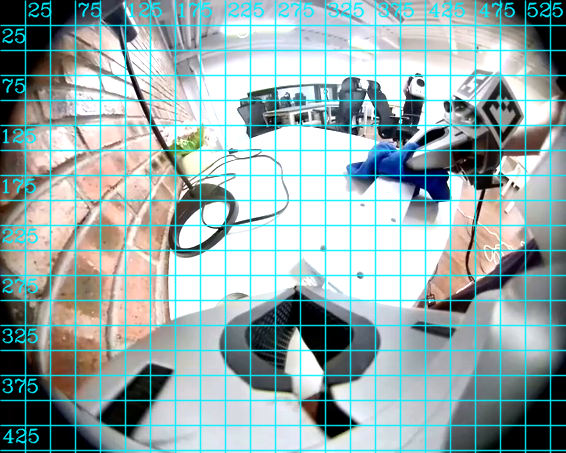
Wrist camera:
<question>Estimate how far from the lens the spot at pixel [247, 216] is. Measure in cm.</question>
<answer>20.6cm</answer>
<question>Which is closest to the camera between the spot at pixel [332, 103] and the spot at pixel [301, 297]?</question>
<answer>the spot at pixel [301, 297]</answer>
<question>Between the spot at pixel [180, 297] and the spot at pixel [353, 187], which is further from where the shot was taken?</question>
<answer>the spot at pixel [353, 187]</answer>
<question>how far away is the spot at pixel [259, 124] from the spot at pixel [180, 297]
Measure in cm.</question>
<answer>309.7cm</answer>
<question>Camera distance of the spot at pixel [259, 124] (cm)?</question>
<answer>234.0cm</answer>
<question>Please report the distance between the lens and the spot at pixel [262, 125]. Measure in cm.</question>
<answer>238.6cm</answer>
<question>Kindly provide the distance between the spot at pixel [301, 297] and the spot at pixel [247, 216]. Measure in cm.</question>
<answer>15.4cm</answer>
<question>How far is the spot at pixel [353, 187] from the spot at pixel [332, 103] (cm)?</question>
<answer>325.6cm</answer>
